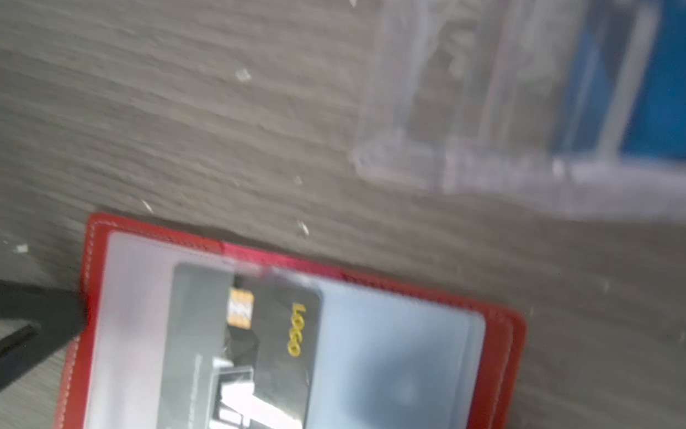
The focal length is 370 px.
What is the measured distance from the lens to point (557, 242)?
0.367ft

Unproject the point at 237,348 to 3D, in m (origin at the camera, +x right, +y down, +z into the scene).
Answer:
(-0.037, 0.044, 0.124)

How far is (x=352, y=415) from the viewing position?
114 mm

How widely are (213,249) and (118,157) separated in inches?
1.97

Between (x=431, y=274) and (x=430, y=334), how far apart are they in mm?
18

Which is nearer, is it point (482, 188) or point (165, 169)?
point (482, 188)

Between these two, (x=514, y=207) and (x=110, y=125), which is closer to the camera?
(x=514, y=207)

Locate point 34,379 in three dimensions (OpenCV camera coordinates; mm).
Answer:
(-128, 64, 144)

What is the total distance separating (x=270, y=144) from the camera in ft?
0.424

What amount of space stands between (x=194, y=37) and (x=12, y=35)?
79 millimetres

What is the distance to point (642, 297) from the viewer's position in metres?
0.107

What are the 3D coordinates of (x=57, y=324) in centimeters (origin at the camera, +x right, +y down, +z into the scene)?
(-10.1, 3.7, 12.6)

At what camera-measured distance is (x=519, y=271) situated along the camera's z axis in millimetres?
113

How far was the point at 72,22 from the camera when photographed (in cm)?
14.6

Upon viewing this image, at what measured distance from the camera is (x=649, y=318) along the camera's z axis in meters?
0.106

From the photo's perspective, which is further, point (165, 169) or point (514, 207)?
point (165, 169)

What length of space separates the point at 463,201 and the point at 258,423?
0.097 m

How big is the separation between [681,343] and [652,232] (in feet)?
0.101

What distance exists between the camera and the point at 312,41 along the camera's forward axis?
12.9 centimetres

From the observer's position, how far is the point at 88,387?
136mm

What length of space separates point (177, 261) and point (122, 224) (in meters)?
0.026
